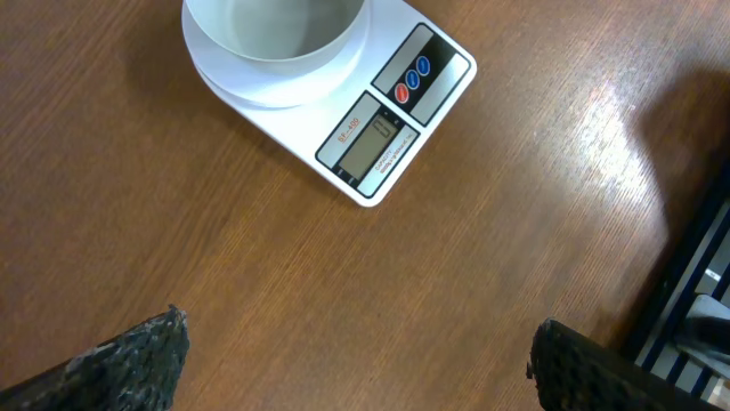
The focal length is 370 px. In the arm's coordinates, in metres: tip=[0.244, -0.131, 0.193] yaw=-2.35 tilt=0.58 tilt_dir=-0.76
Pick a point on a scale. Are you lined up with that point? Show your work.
Scale: pixel (354, 113)
Where the gripper would land: (366, 280)
Offset right in the picture ≈ -0.011 m
Offset up in the picture ≈ 0.129 m
Picture right, in the arm's axes = (cos(yaw), sin(yaw)) = (cos(-2.35), sin(-2.35)) = (-0.703, -0.711)
Picture up, in the arm's axes = (-sin(yaw), cos(yaw)) = (0.711, -0.703)
Move = offset right × picture right + offset up × picture up = -0.011 × (-0.703, -0.711) + 0.129 × (0.711, -0.703) = (0.099, -0.083) m
Target = tip + move = (0.244, -0.131) + (0.099, -0.083) = (0.343, -0.214) m
Length of the move = √(0.099² + (-0.083)²) = 0.129 m
Lined up (within 0.02 m)? 0.129 ≥ 0.02, so no
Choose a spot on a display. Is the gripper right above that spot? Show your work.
Display: pixel (381, 130)
Where the gripper would land: (366, 280)
Offset right in the picture ≈ 0.010 m
Offset up in the picture ≈ 0.117 m
Picture right, in the arm's axes = (cos(yaw), sin(yaw)) = (cos(-2.35), sin(-2.35)) = (-0.703, -0.711)
Picture up, in the arm's axes = (-sin(yaw), cos(yaw)) = (0.711, -0.703)
Move = offset right × picture right + offset up × picture up = 0.010 × (-0.703, -0.711) + 0.117 × (0.711, -0.703) = (0.076, -0.089) m
Target = tip + move = (0.244, -0.131) + (0.076, -0.089) = (0.320, -0.220) m
Length of the move = √(0.076² + (-0.089)²) = 0.117 m
Lined up (within 0.02 m)? 0.117 ≥ 0.02, so no
